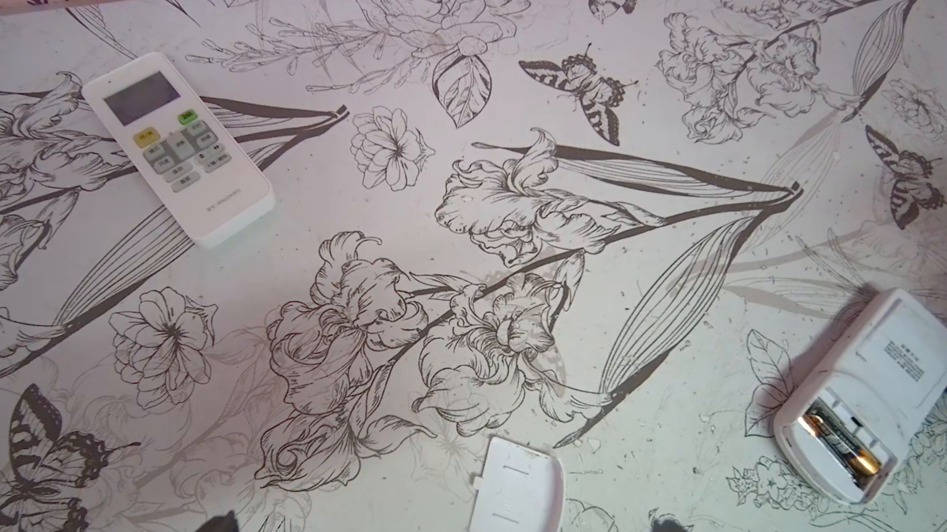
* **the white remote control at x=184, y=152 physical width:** 5 centimeters
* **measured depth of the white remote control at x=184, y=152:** 25 centimeters
